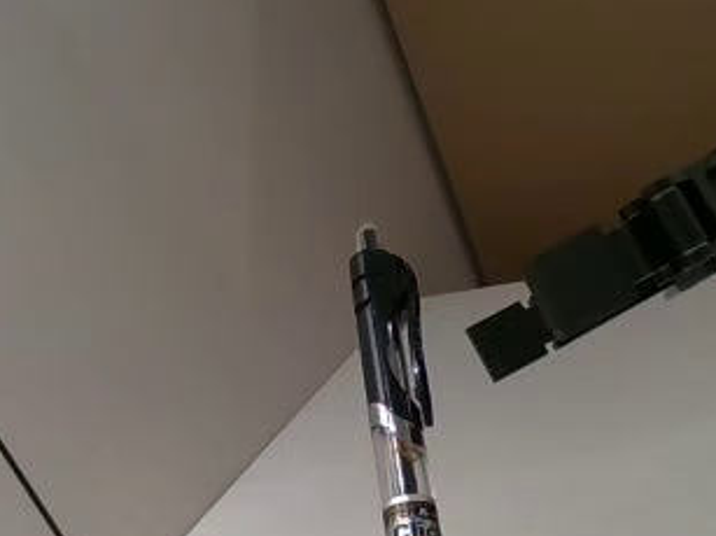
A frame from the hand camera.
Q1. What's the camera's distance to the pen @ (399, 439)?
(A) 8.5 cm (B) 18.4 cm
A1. (B) 18.4 cm

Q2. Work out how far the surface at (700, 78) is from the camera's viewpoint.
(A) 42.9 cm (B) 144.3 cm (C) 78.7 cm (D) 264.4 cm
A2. (C) 78.7 cm

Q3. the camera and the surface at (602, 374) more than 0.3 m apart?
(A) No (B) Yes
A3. (B) Yes

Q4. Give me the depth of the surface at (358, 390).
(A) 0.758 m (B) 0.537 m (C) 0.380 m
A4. (A) 0.758 m

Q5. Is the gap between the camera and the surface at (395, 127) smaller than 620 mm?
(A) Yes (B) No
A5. (B) No

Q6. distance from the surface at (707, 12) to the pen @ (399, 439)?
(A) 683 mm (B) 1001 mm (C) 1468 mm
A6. (A) 683 mm

